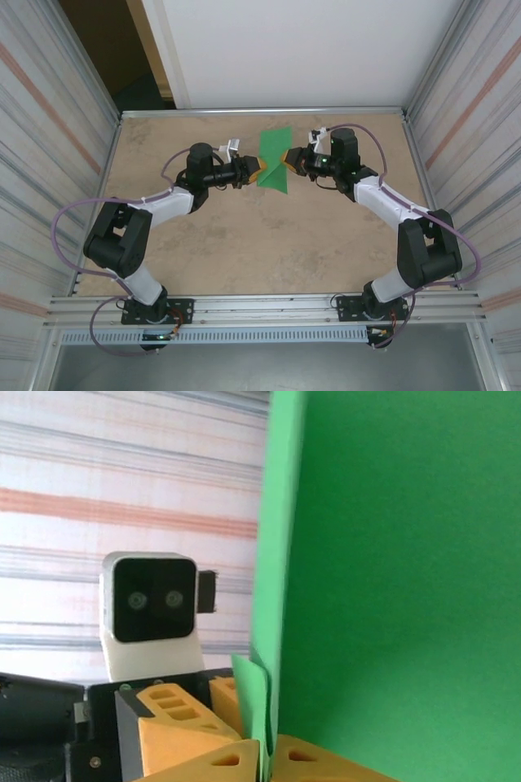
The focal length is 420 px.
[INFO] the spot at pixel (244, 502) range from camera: 765 millimeters
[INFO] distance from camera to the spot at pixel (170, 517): 723 millimeters
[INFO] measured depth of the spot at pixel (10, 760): 223 millimeters
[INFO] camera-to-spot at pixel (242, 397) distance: 759 millimeters
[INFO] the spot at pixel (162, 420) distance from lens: 714 millimeters
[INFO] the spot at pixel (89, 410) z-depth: 675 millimeters
